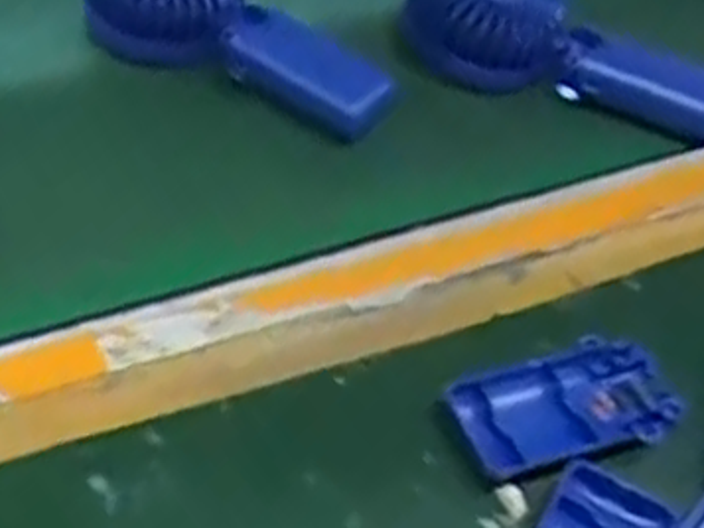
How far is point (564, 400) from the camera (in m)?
0.482
